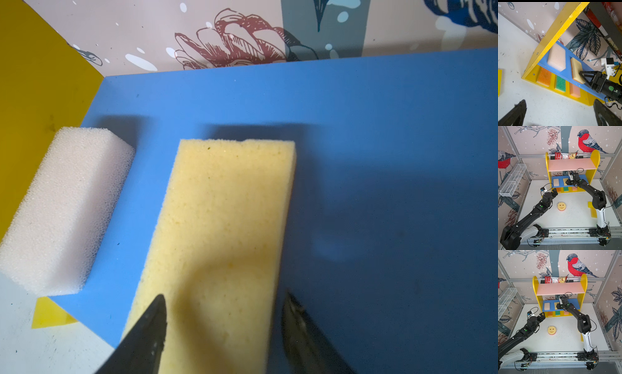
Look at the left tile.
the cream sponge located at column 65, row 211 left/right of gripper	Left.
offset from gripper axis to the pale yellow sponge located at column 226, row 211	Right 0.1 in; up 1.1 in.
